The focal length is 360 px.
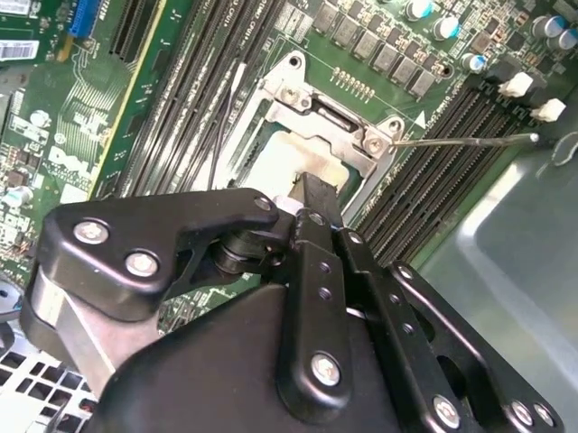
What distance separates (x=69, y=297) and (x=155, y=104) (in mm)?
122

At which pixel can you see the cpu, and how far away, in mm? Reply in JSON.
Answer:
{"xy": [291, 156], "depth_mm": 174}

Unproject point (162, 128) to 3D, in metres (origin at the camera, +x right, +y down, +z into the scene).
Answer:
(-0.061, -0.042, 0.172)

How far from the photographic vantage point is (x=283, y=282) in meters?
0.096

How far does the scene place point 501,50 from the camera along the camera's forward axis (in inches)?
6.33

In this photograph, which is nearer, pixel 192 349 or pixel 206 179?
pixel 192 349

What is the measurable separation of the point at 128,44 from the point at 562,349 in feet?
0.671

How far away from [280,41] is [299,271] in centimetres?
11.6

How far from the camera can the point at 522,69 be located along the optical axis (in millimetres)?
148

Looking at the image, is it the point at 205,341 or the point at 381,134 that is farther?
the point at 381,134

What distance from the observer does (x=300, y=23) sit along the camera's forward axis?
0.156 meters

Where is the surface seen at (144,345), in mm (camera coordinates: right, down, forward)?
(-26, 24, 65)

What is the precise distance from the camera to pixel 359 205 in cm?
19.0

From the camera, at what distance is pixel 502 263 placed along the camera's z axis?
0.539 ft

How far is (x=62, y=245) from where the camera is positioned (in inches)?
2.49

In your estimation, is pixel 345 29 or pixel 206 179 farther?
pixel 206 179

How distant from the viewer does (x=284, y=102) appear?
0.544 ft

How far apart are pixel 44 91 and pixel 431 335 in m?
0.193
